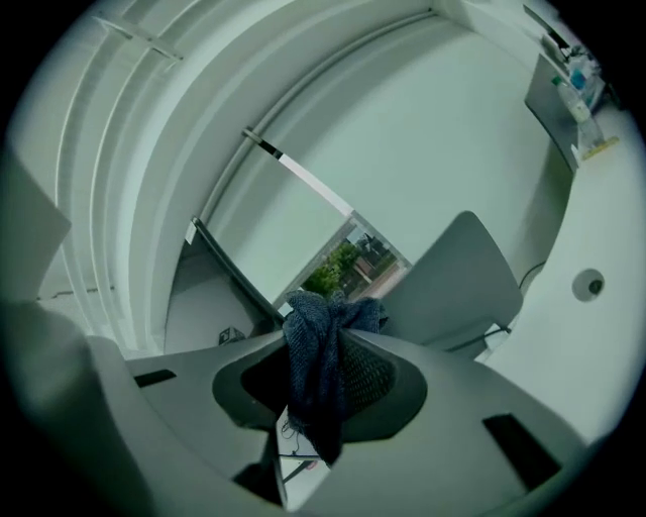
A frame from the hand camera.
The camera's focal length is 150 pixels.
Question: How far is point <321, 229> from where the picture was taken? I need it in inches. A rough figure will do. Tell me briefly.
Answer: Around 21 inches.

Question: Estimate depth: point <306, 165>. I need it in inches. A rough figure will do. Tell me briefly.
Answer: The depth is 21 inches.

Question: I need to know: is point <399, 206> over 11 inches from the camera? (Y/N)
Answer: Y

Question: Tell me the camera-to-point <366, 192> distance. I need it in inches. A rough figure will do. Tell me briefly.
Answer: The depth is 19 inches.

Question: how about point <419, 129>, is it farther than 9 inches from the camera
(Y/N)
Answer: Y

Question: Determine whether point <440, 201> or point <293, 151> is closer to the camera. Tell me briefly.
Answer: Point <440, 201> is nearer the lens.

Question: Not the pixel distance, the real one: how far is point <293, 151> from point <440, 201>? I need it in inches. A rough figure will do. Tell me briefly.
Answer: Straight line: 23 inches.

